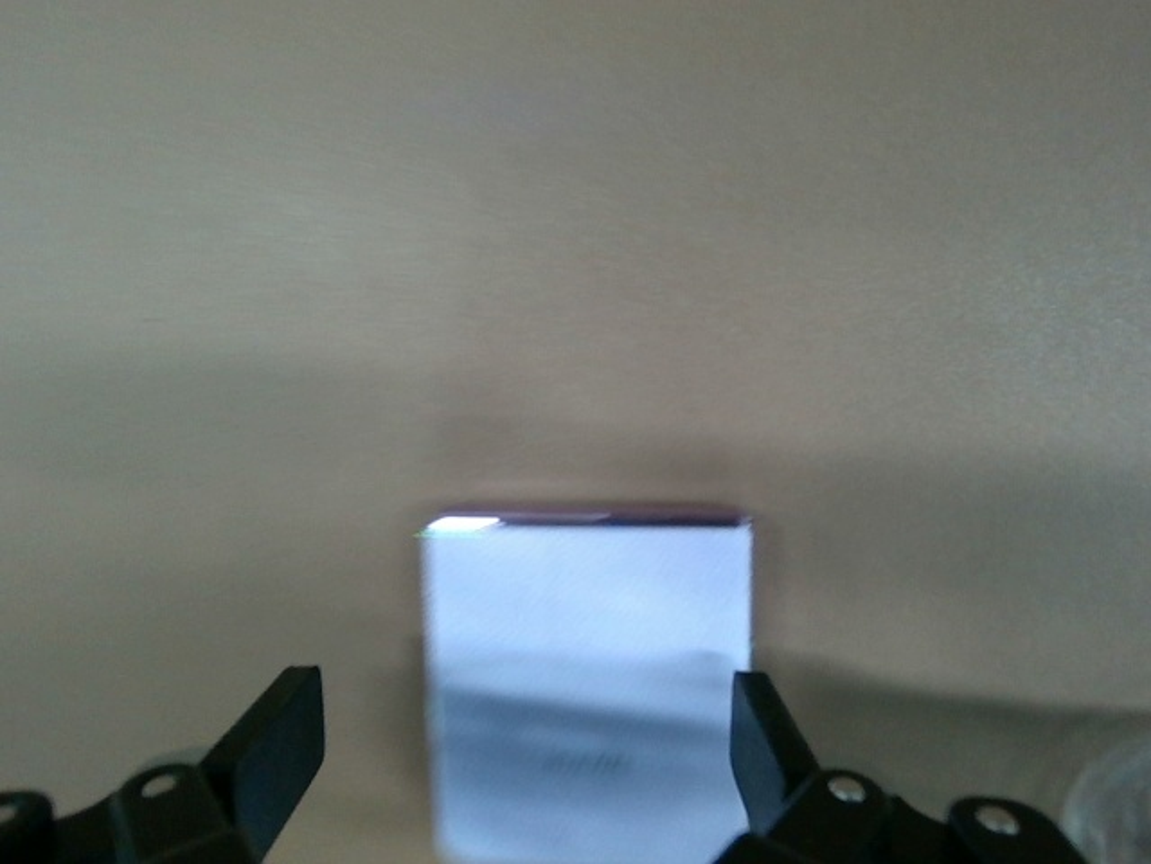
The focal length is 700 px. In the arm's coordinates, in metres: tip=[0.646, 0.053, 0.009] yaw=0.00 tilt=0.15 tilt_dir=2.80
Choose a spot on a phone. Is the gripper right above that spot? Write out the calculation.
Phone: at (588, 630)
Going straight down, the gripper lands at: (537, 681)
Gap right in the picture: about 0.012 m
Gap up in the picture: about 0.012 m
Picture right, in the arm's axes = (cos(yaw), sin(yaw)) = (cos(0.00), sin(0.00)) = (1.000, 0.000)
Picture up, in the arm's axes = (-sin(yaw), cos(yaw)) = (0.000, 1.000)
Move = gap right * picture right + gap up * picture up = 0.012 * (1.000, 0.000) + 0.012 * (0.000, 1.000) = (0.012, 0.012) m
Target = tip + move = (0.646, 0.053) + (0.012, 0.012) = (0.658, 0.065) m
Length of the move = sqrt(0.012^2 + 0.012^2) = 0.017 m
Lined up (within 0.02 m)? 0.017 < 0.02, so yes
